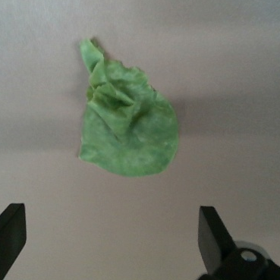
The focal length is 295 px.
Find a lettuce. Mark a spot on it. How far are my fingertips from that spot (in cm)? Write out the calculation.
Where the fingertips would meet: at (112, 220), depth ~ 16.4 cm
Lettuce: at (127, 123), depth ~ 25.6 cm
Forward = object depth - fingertip depth = 25.6 - 16.4 = 9.2 cm
Right of the fingertips ~ 0.7 cm
Down from the fingertips ~ -5.0 cm
Distance = sqrt(forward**2 + right**2 + down**2) = sqrt(9.2**2 + 0.7**2 + (-5.0)**2) = 10.5 cm
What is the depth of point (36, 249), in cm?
32.3
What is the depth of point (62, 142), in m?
0.278
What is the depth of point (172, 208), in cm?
29.8
